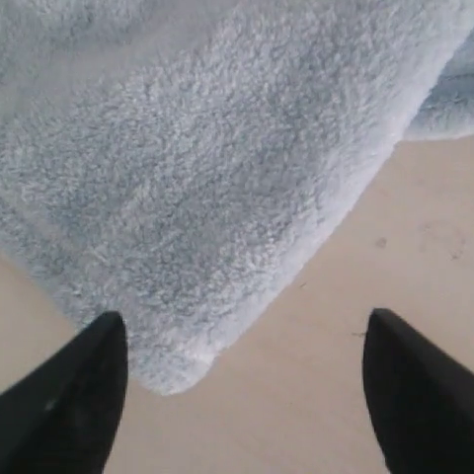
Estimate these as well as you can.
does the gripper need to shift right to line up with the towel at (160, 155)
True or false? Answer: false
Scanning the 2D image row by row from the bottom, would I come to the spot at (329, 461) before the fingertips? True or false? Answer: true
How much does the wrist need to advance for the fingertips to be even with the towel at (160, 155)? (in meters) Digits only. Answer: 0.08
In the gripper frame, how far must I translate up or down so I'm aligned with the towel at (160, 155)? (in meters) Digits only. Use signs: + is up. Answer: 0.03
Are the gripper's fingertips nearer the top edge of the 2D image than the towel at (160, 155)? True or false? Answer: false
